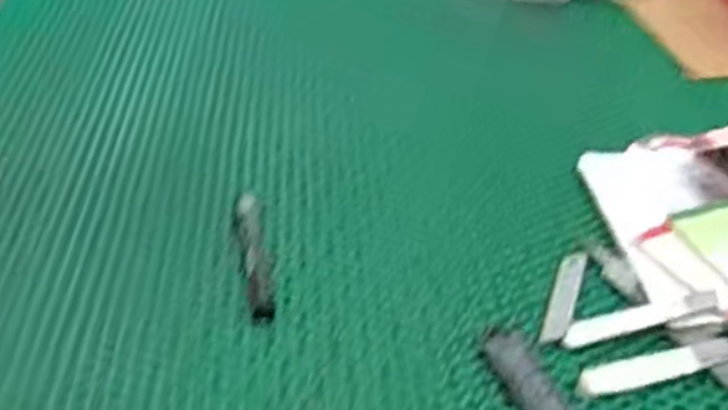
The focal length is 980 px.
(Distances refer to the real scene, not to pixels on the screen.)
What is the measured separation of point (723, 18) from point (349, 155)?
0.477 metres

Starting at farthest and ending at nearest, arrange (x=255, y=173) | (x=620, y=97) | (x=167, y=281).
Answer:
1. (x=620, y=97)
2. (x=255, y=173)
3. (x=167, y=281)

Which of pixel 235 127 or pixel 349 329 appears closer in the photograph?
pixel 349 329

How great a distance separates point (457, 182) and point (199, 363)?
0.274m

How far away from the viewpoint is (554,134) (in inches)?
33.69

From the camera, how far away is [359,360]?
627 millimetres

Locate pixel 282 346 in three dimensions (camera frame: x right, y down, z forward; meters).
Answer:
(-0.053, 0.091, 0.637)

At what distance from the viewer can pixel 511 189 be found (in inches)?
30.79

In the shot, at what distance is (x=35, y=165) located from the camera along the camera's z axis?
0.822 metres

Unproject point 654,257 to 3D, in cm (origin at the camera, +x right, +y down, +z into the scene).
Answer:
(20.4, 3.7, 68.6)

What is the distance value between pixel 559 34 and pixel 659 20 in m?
0.123

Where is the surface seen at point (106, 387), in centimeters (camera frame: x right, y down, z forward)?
(-15.9, 11.2, 61.1)

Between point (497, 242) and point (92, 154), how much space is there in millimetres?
360

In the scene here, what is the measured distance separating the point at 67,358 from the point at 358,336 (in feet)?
0.612

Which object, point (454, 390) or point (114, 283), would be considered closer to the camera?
point (454, 390)

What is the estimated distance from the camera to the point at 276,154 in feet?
2.734

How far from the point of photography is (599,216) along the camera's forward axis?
734 millimetres

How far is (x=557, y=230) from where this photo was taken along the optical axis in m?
0.732

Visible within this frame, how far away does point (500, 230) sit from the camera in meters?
0.738

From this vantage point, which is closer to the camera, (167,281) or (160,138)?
(167,281)

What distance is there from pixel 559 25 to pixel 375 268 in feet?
1.452

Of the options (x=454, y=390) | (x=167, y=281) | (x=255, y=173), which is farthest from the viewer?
(x=255, y=173)

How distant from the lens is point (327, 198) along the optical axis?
77.6 cm
